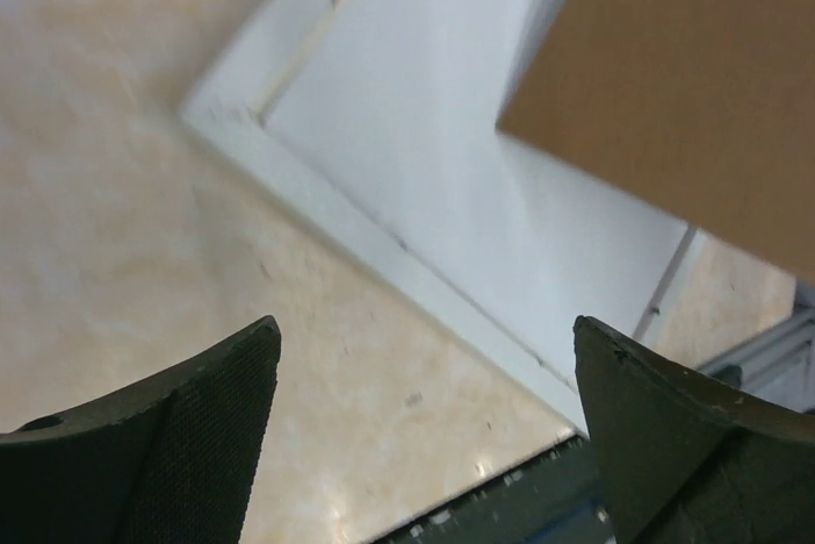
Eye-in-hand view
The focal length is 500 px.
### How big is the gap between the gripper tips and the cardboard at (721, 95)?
Approximately 17.7 cm

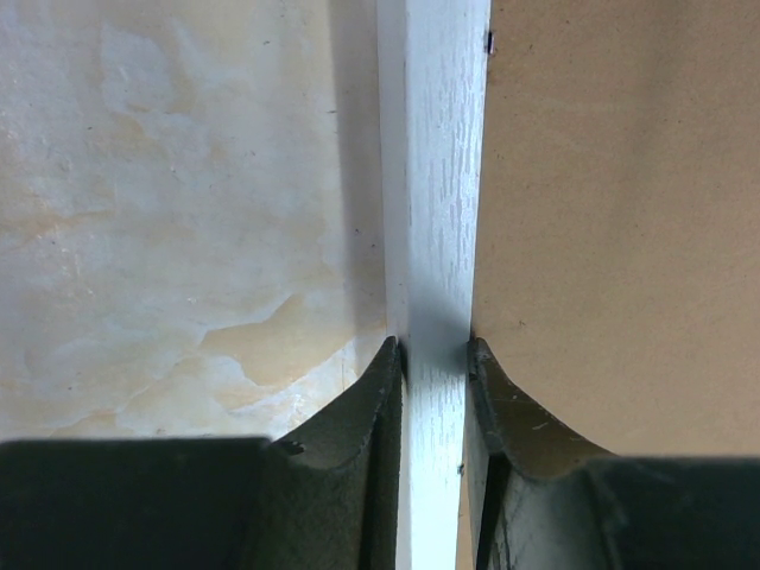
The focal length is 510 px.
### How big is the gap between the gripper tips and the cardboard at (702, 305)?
Approximately 10.3 cm

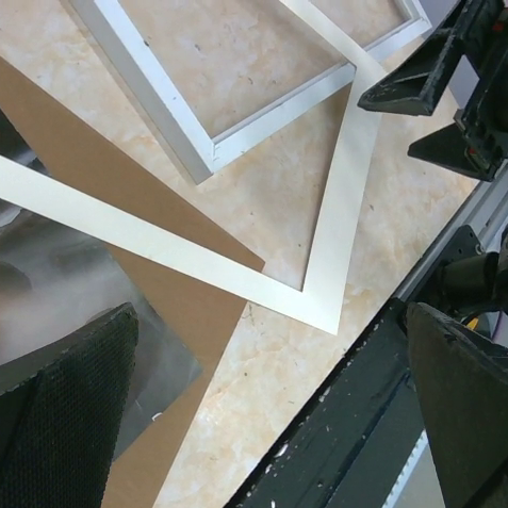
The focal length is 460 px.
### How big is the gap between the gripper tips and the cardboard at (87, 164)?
Approximately 22.9 cm

